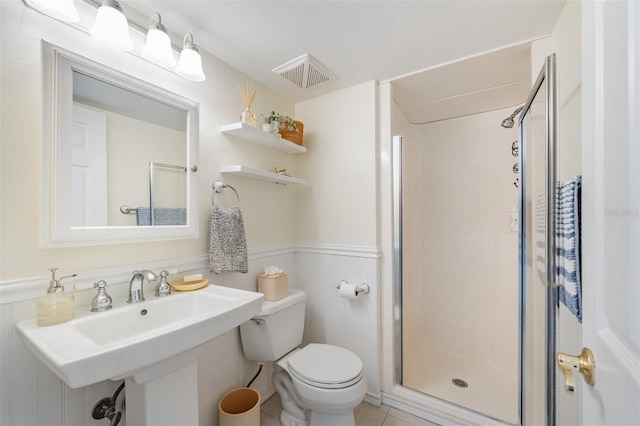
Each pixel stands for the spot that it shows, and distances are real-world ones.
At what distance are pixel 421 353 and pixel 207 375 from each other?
1.92 m

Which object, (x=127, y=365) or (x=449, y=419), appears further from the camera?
(x=449, y=419)

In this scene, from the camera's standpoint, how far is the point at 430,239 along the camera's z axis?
8.60ft

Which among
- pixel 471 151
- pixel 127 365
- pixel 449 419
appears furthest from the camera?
pixel 471 151

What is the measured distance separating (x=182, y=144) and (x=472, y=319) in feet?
8.84

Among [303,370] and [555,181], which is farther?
[303,370]

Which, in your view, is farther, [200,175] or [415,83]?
[415,83]

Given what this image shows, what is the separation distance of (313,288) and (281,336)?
0.52 meters

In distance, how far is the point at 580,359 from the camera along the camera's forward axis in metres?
0.53

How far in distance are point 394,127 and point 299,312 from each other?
5.11ft

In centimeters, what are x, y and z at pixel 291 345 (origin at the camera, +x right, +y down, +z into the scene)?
(-18, 85, 170)

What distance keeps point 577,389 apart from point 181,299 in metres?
1.60

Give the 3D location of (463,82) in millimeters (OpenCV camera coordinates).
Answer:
(1003, -912, 1843)

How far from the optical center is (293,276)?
84.0 inches

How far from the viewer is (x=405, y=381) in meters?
2.02

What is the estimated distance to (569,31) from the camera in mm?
1130

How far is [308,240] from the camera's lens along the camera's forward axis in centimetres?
213

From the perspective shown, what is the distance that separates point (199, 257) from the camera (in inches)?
56.8

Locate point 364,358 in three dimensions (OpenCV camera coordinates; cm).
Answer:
(31, 102, 185)

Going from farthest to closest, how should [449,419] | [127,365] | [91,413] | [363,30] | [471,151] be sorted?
[471,151], [449,419], [363,30], [91,413], [127,365]

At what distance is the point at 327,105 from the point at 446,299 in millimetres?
2081

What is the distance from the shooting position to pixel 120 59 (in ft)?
3.76

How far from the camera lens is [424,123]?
2633mm
